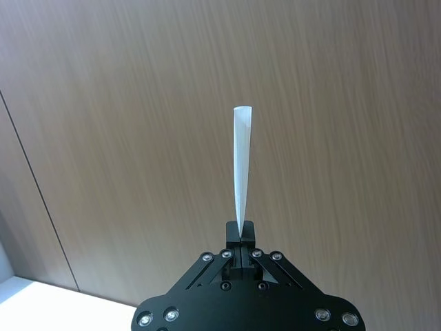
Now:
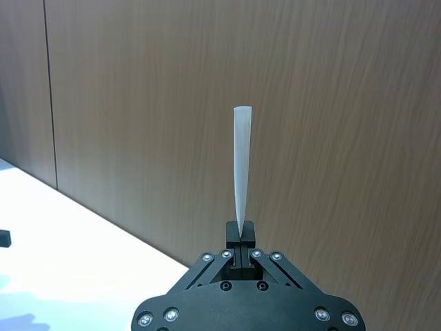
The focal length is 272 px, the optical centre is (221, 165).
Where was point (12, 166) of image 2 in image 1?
[31, 281]
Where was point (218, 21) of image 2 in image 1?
[164, 93]
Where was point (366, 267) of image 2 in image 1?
[394, 275]
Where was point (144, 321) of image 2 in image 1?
on the gripper
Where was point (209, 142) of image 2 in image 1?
[198, 202]
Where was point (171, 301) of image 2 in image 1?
on the gripper
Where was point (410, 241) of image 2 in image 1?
[423, 236]
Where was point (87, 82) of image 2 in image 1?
[72, 182]
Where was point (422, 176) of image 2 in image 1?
[405, 170]
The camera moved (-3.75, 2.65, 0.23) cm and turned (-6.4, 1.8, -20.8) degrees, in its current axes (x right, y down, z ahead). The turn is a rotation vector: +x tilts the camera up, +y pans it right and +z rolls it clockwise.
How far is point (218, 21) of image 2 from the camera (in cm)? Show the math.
Same point in image 1: (164, 93)
Lens distortion: small
Without the rotation = (164, 93) rotated by (6.4, -1.8, 20.8) degrees = (189, 41)
Parallax in x = 189 − 218 = -29 px
Pixels from centre = 189 − 221 = -32 px
Depth = (focal length × move right − pixels from centre × move ahead) / parallax = (272 × (-3.75) − (-32) × 0.23) / (-29) = (-1020 − (-7.36)) / (-29) = -1012.64 / (-29) = 34.9 cm
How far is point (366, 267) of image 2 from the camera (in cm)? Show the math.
Same point in image 1: (394, 275)
Lens distortion: small
Without the rotation = (394, 275) rotated by (6.4, -1.8, 20.8) degrees = (333, 289)
Parallax in x = 333 − 366 = -33 px
Pixels from centre = 333 − 221 = 112 px
Depth = (focal length × move right − pixels from centre × move ahead) / parallax = (272 × (-3.75) − 112 × 0.23) / (-33) = (-1020 − 25.76) / (-33) = -1045.76 / (-33) = 31.7 cm
